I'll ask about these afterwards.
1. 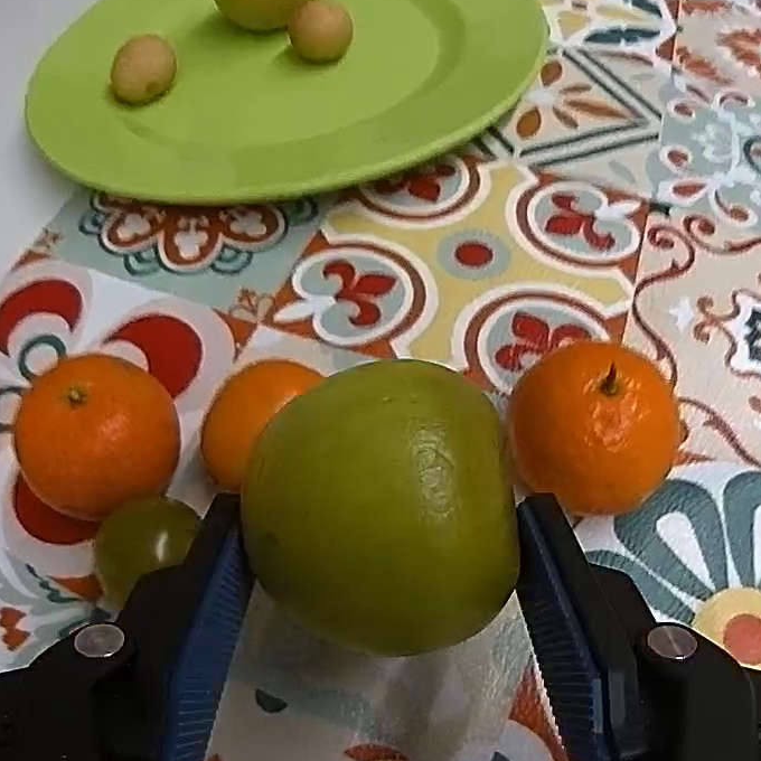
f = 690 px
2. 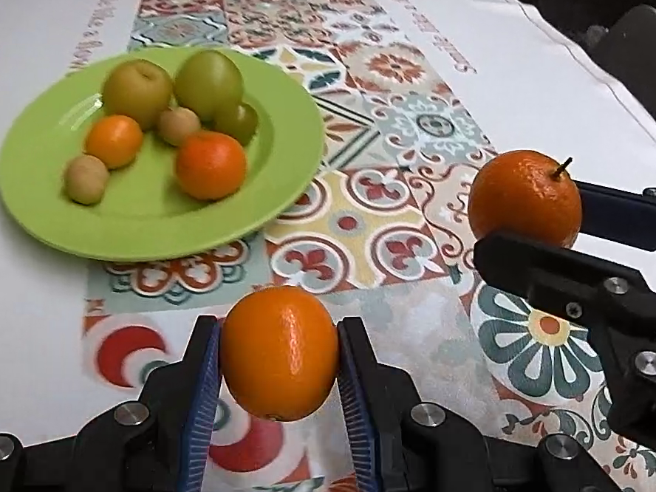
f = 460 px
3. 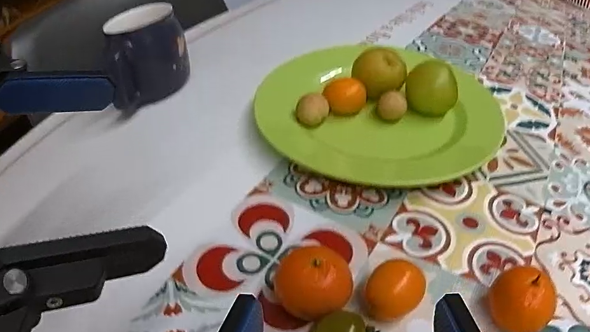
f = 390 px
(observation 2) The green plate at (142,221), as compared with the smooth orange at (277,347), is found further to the left in the image.
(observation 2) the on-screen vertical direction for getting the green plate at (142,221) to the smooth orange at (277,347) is down
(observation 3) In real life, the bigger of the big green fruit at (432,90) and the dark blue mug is the dark blue mug.
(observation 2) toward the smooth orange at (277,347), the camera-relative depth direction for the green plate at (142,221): closer
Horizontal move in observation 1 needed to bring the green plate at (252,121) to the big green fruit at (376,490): right.
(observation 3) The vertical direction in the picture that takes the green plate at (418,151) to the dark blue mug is up.
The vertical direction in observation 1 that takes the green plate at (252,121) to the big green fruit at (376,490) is down.
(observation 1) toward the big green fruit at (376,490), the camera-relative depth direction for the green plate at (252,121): closer
